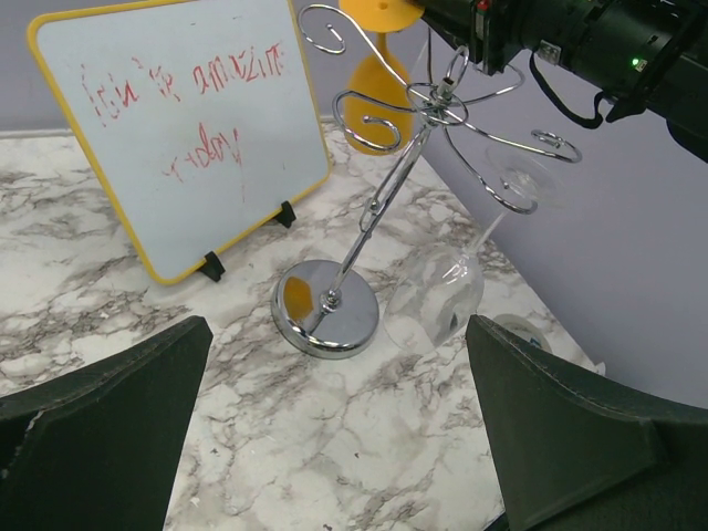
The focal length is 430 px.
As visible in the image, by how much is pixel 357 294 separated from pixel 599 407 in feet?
1.724

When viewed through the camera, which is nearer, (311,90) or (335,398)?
(335,398)

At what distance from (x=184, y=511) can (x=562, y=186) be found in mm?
708

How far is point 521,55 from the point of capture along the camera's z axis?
2.384ft

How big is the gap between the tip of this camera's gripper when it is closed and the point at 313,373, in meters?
0.395

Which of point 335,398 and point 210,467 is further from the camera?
point 335,398

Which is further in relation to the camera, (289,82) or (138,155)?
(289,82)

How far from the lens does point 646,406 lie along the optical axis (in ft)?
0.238

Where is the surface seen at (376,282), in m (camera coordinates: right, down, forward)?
(0.028, 0.018, 0.651)

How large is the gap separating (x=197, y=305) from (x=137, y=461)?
0.449m

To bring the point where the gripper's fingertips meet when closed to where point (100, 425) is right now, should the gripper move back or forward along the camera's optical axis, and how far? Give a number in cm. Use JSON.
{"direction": "back", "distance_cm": 6.3}

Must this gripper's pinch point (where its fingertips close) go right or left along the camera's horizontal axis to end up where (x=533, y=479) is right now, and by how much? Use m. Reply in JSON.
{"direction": "right", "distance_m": 0.046}

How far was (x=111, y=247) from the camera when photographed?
20.93 inches

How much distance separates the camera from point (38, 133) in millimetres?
595

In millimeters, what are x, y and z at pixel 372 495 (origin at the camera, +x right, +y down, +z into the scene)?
(16, 242, 466)

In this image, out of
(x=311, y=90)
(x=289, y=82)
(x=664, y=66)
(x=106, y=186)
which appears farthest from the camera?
(x=311, y=90)

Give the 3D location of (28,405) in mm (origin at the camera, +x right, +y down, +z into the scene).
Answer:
(-58, 24, 75)

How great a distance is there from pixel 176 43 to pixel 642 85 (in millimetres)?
449

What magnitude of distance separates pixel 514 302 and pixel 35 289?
2.218ft

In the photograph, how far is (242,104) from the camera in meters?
0.554

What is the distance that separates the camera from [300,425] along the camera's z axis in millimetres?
484

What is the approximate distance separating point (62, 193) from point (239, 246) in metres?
0.231

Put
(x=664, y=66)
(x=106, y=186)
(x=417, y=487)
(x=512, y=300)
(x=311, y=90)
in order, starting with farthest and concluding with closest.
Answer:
(x=512, y=300) > (x=311, y=90) > (x=417, y=487) > (x=106, y=186) > (x=664, y=66)

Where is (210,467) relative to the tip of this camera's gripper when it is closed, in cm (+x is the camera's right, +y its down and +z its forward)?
(-13.9, 17.6, 27.8)

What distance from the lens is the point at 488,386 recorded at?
0.127 meters

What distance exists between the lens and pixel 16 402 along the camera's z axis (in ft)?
0.257

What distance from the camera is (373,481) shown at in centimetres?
47.4
